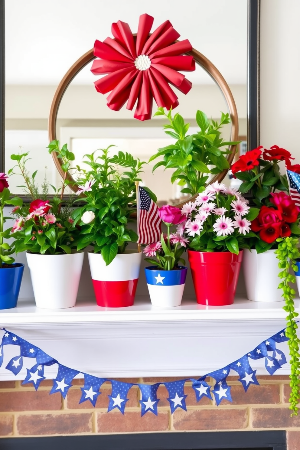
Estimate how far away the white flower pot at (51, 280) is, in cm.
96.6
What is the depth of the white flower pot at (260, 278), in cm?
101.1
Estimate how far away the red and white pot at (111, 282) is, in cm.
97.7
